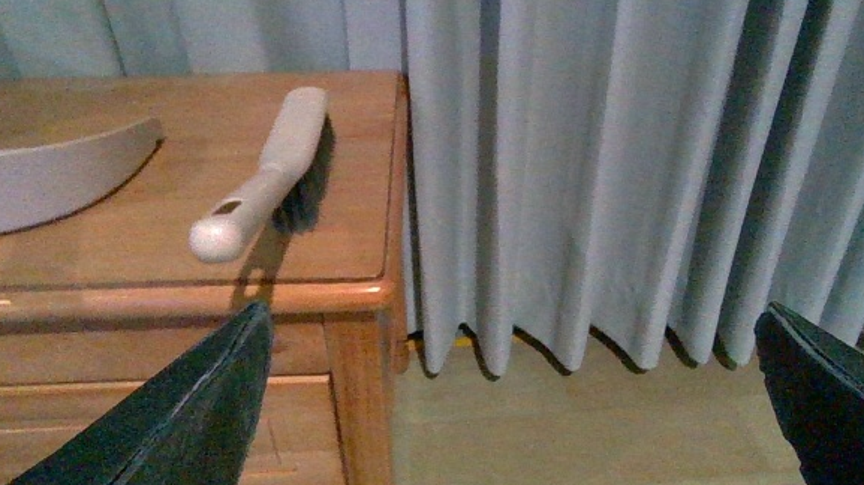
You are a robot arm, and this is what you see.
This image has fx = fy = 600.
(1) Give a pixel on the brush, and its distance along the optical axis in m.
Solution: 265,186, 0.357 m
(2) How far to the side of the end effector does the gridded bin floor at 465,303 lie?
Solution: not found
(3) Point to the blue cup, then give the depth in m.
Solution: not in the image
